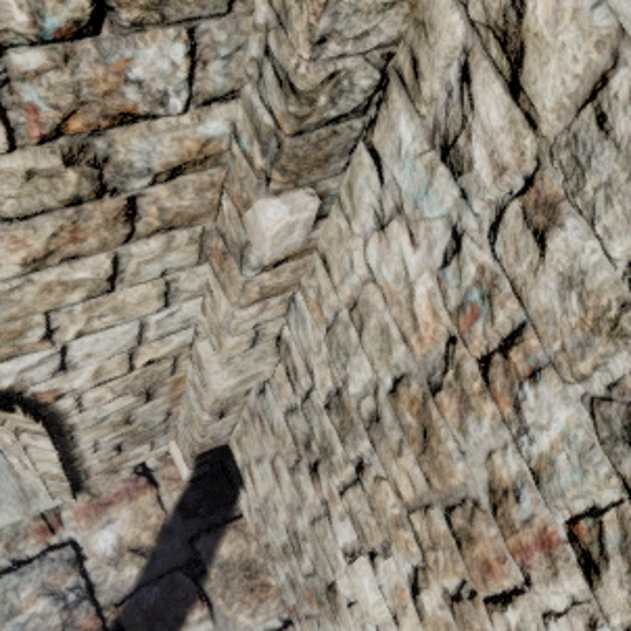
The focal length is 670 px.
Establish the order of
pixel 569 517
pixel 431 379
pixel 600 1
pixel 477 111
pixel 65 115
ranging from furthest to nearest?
pixel 431 379, pixel 65 115, pixel 569 517, pixel 477 111, pixel 600 1

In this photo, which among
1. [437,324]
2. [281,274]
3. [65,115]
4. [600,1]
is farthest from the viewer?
[281,274]

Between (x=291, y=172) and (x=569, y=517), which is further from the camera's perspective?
(x=291, y=172)

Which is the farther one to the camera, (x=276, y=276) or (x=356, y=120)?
(x=276, y=276)

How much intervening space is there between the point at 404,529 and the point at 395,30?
2.42 m

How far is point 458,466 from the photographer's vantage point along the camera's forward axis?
107 inches

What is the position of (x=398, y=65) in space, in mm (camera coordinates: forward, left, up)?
(2198, -286, 845)

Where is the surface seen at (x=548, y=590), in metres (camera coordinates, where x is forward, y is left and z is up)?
(2.38, -0.86, -1.00)

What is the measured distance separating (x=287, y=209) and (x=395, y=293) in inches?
21.8

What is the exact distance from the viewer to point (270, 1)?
210 centimetres

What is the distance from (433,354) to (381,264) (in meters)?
0.44

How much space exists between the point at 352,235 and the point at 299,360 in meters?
1.31

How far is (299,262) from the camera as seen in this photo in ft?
11.3

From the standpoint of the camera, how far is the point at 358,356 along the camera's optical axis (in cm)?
329

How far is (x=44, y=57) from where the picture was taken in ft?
6.86

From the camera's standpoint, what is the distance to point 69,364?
13.7 ft

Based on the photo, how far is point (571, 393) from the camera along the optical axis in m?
1.91

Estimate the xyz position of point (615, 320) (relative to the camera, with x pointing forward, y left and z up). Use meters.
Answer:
(1.65, -0.79, -0.01)

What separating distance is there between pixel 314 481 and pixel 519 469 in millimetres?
2402

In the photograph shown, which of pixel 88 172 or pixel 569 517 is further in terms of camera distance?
pixel 88 172

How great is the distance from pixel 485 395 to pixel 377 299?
75 cm

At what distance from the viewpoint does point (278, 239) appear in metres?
2.89

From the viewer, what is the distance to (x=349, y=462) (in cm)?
384
